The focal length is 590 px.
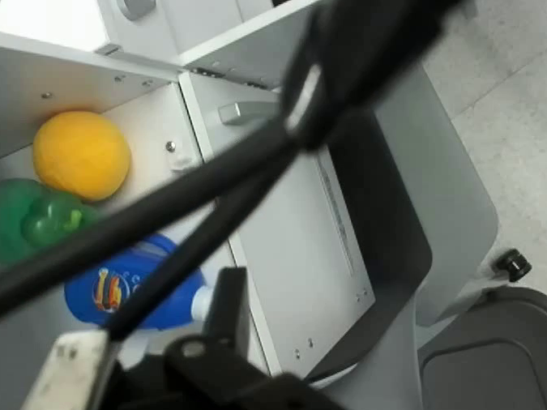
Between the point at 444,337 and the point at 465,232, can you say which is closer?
the point at 465,232

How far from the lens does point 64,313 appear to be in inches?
19.76

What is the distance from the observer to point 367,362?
1.697 ft

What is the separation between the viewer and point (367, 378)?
49.7cm

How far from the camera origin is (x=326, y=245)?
1.920 ft

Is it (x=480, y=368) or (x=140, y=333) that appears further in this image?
(x=480, y=368)

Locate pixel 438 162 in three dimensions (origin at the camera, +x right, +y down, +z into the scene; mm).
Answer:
(147, -38, 526)

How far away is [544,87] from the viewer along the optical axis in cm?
107.6

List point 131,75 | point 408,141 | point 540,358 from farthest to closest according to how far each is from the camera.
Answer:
1. point 540,358
2. point 408,141
3. point 131,75

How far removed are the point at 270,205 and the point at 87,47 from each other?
19.5 cm

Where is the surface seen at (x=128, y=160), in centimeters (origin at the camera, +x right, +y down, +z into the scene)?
(-10.7, -3.2, 44.8)

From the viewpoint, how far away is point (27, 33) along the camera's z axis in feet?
1.273

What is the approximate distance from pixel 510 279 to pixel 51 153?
921mm

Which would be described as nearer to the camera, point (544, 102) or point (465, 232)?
point (465, 232)

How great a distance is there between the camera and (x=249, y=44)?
441 mm

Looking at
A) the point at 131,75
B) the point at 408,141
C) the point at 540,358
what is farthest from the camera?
the point at 540,358

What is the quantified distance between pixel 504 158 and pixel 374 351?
0.721m

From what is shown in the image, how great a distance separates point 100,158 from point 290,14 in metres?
0.166

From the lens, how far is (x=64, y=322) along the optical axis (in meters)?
0.502

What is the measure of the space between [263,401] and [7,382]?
1.677ft

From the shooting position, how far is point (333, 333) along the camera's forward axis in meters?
0.536

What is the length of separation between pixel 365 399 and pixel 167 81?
29.5 cm

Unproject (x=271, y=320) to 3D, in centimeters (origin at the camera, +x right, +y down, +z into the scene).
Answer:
(-0.1, 8.6, 43.8)
